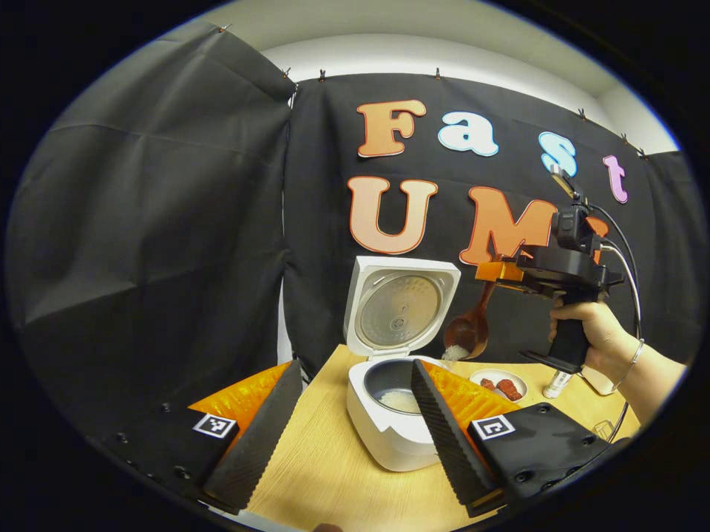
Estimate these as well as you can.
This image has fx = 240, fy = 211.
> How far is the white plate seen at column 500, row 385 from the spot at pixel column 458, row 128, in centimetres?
Somewhere around 104.7 centimetres.
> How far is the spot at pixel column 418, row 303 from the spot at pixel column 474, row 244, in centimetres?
Somewhere around 44.2 centimetres.
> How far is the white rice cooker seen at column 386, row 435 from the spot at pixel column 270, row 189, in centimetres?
Somewhere around 96.1 centimetres.
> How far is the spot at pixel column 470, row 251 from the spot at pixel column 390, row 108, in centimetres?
Somewhere around 75.0 centimetres.
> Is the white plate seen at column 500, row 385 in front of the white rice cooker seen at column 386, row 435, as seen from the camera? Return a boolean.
False
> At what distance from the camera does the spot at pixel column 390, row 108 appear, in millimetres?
Roughly 788 millimetres from the viewpoint.
